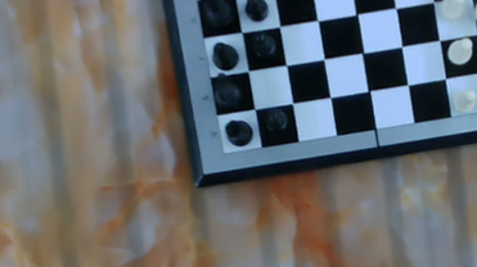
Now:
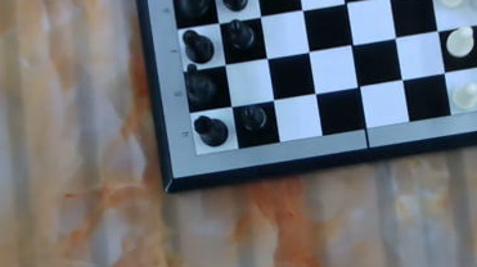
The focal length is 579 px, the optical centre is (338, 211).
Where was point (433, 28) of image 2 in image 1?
[436, 38]
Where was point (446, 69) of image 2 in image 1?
[447, 76]
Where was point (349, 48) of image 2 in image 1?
[360, 56]
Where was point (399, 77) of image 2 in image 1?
[405, 83]
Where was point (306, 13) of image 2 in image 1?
[321, 23]
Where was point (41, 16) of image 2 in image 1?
[73, 21]
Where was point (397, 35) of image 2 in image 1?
[404, 44]
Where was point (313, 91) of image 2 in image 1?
[328, 95]
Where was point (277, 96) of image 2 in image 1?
[295, 100]
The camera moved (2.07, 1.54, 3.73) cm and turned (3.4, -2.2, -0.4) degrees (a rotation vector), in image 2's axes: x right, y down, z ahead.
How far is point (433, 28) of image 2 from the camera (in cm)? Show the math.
Same point in image 1: (436, 38)
Lens distortion: small
With the camera's turn undone = (436, 38) rotated by (-3.4, 2.2, 0.4) degrees = (458, 74)
Parallax in y = 74 - 28 = 46 px
Pixels from centre = 74 - 211 = -137 px
Depth = (focal length * move down - pixels from centre * move ahead) / parallax = (579 * 1.54 - (-137) * 3.73) / 46 = (891.66 - (-511.01)) / 46 = 1402.67 / 46 = 30.5 cm
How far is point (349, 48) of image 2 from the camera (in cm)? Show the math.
Same point in image 1: (360, 56)
Lens distortion: small
With the camera's turn undone = (360, 56) rotated by (-3.4, 2.2, 0.4) degrees = (383, 92)
Parallax in y = 92 - 48 = 44 px
Pixels from centre = 92 - 211 = -119 px
Depth = (focal length * move down - pixels from centre * move ahead) / parallax = (579 * 1.54 - (-119) * 3.73) / 44 = (891.66 - (-443.87)) / 44 = 1335.53 / 44 = 30.4 cm
